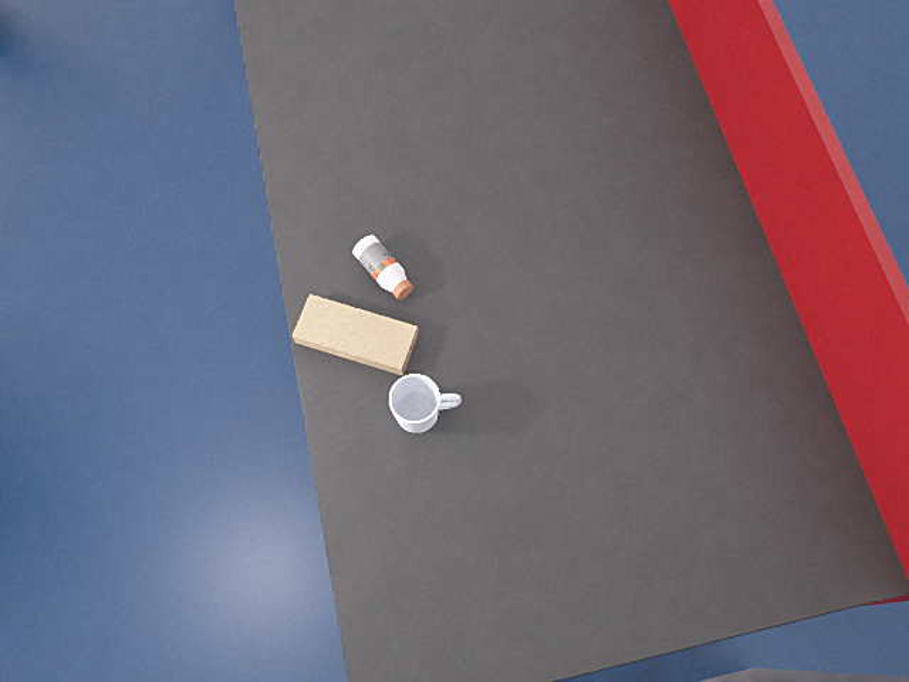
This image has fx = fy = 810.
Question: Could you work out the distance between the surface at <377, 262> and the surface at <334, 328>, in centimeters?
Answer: 12

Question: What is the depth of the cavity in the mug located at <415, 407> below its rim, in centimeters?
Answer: 6

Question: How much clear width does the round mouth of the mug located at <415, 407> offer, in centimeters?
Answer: 6

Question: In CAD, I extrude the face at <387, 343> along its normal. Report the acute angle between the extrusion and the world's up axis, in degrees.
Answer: 0

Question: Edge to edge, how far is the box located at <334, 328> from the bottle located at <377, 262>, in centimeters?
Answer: 4

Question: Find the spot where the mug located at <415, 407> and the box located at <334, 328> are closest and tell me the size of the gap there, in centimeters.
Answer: 3

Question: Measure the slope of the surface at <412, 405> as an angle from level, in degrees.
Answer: 0

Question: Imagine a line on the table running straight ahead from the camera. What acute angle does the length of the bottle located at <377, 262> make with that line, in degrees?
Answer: 38

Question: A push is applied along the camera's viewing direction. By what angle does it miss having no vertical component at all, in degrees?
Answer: 69

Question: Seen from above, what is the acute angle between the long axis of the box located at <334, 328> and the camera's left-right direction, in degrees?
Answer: 18

